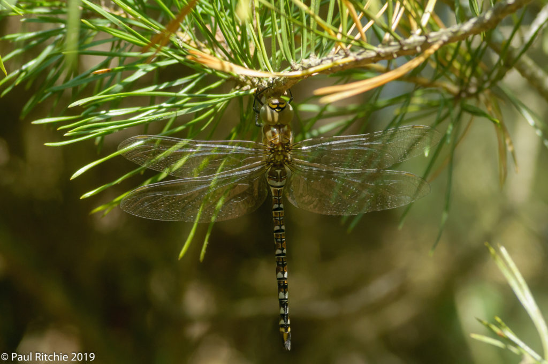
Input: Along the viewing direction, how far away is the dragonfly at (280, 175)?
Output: Its depth is about 13.1 cm.
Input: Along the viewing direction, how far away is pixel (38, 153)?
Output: Its depth is about 18.1 cm.
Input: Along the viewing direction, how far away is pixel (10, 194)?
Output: Its depth is about 17.7 cm.
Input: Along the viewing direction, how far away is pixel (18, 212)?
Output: Its depth is about 17.8 cm.
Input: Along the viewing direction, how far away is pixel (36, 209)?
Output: Its depth is about 18.1 cm.
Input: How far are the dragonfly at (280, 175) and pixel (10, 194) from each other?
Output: Best guess: 10.6 cm.
